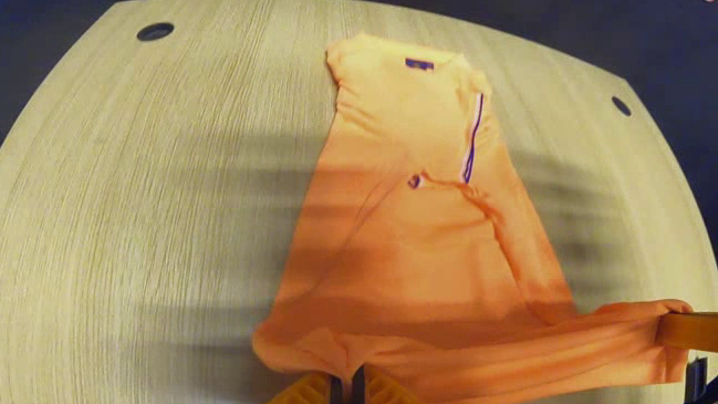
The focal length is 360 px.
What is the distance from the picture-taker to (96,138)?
1.036ft

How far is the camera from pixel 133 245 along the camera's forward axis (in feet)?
0.86

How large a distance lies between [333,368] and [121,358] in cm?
20.1

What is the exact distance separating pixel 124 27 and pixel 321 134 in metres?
0.45

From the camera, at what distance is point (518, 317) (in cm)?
27.5

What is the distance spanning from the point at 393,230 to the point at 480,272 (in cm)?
9.1

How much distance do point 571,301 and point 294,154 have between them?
0.32 m

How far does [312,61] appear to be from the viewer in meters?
0.43

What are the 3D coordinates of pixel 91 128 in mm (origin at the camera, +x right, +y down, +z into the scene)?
(-312, -105, 322)

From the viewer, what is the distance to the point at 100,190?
284 mm

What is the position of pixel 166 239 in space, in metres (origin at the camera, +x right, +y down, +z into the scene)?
(-0.166, 0.035, 0.272)

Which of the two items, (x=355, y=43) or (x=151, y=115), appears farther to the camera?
(x=355, y=43)

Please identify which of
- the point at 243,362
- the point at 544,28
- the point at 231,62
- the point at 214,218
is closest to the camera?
the point at 243,362

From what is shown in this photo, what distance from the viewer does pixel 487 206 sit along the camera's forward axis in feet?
1.12

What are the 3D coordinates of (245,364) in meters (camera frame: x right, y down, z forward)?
(-0.087, 0.140, 0.233)

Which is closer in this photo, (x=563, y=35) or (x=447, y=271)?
(x=447, y=271)

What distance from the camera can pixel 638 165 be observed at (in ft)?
1.42

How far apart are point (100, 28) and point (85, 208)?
1.454ft

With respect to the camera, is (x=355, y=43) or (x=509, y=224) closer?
(x=509, y=224)

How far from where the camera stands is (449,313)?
0.28m

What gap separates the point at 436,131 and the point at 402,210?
0.13 metres

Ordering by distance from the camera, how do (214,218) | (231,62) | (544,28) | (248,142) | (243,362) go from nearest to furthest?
(243,362), (214,218), (248,142), (231,62), (544,28)

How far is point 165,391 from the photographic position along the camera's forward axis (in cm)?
20.6
